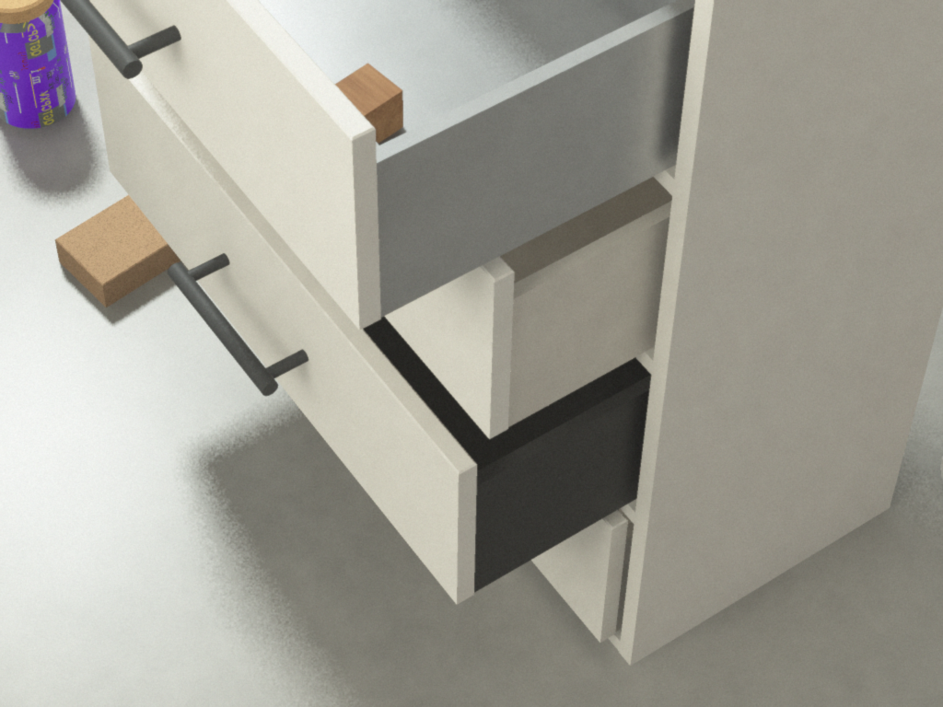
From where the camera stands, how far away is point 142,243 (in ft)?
5.59

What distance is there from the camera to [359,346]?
1.31 m

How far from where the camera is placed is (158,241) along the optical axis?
5.598 ft

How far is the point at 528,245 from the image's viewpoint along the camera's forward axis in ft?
4.39

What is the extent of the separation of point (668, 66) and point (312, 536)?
22.29 inches

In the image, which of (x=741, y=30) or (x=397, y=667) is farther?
(x=397, y=667)

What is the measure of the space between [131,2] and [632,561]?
0.48 metres

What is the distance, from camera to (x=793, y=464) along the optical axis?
4.793ft

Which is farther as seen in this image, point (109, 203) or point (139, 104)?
point (109, 203)

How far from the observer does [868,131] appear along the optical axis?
1232 millimetres

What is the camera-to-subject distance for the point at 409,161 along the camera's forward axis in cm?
104.9

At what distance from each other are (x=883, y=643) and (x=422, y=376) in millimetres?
352

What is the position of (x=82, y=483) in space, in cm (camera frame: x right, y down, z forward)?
(-26.3, 8.8, 160.7)

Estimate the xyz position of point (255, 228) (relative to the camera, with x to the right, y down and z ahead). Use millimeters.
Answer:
(-124, -72, 1365)

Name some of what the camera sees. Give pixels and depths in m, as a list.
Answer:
- box (115, 251): 1.700 m

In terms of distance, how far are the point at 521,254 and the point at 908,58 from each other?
0.25m

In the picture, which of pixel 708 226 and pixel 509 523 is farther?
pixel 509 523

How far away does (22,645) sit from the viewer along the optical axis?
1.53 m
